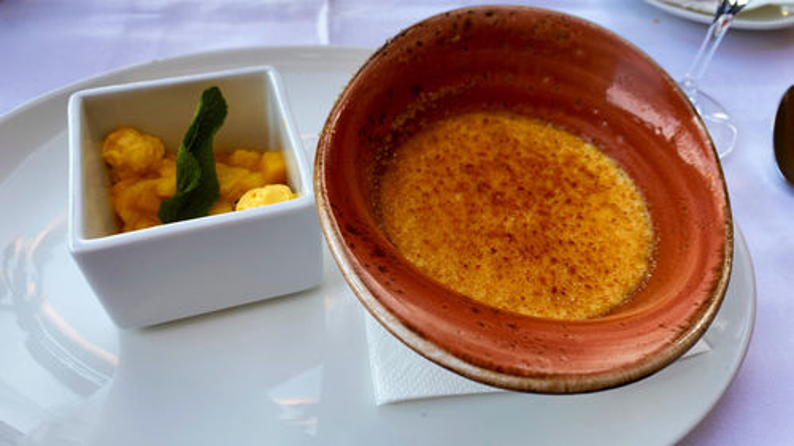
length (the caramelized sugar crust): 4.2 inches
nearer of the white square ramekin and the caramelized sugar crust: The white square ramekin
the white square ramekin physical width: 3.4 inches
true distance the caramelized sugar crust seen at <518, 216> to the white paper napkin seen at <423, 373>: 2.8 inches
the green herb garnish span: 1.9 inches
